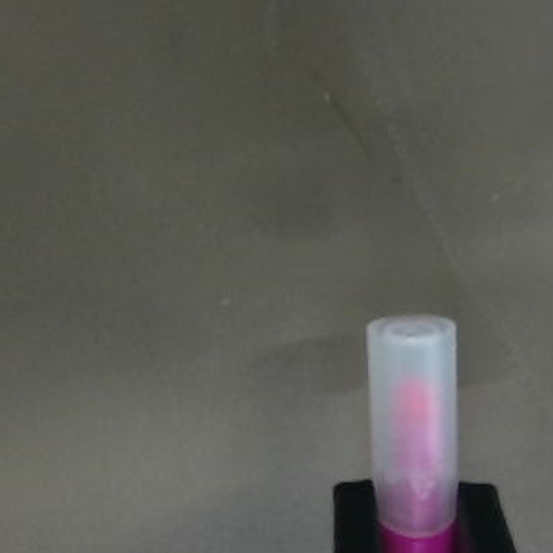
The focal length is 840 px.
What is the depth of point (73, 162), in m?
0.16
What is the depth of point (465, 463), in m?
0.18
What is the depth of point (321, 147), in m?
0.16
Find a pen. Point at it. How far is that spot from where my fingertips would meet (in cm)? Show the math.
Where the fingertips would meet: pixel (414, 535), depth ~ 16.0 cm
Pen: pixel (410, 347), depth ~ 14.7 cm
Ahead = object depth - fingertip depth = 14.7 - 16.0 = -1.3 cm
Right of the fingertips ~ -0.2 cm
Down from the fingertips ~ -3.8 cm
Total distance = sqrt(ahead**2 + right**2 + down**2) = sqrt((-1.3)**2 + (-0.2)**2 + (-3.8)**2) = 4.0 cm
